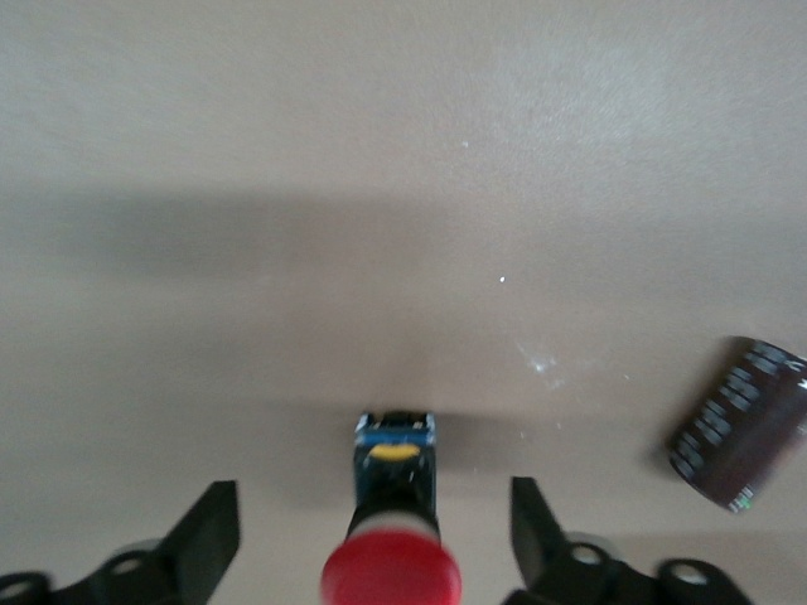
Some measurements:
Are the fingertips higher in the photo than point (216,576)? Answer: yes
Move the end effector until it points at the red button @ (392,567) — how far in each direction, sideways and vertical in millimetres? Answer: right by 6mm, then down by 4mm
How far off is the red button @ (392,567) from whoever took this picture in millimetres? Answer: approx. 130mm
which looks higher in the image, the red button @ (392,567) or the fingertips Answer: the fingertips
